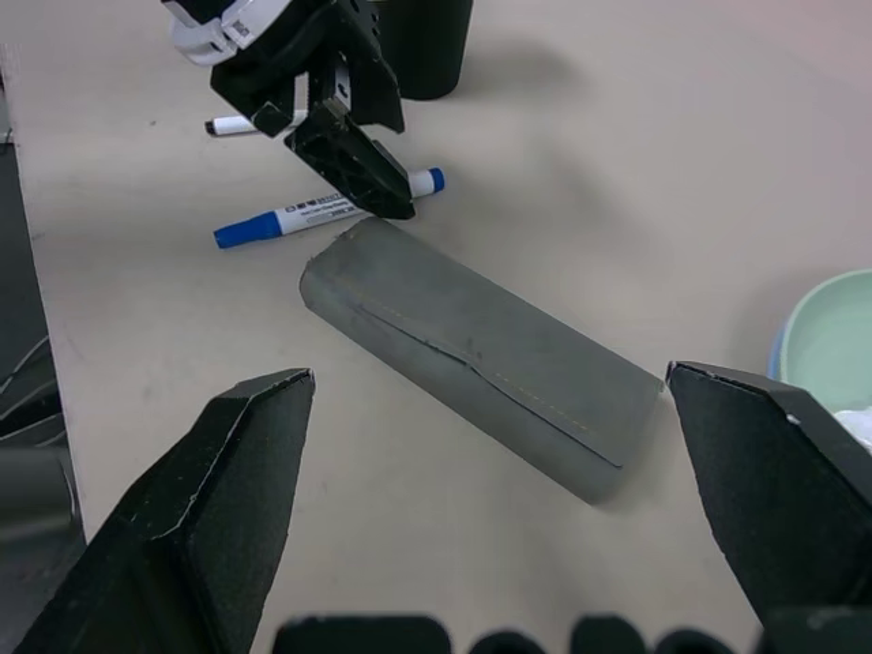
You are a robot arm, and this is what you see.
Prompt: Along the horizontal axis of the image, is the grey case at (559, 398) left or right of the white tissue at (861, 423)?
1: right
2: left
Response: 2

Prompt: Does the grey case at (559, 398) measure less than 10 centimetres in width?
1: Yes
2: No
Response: 1

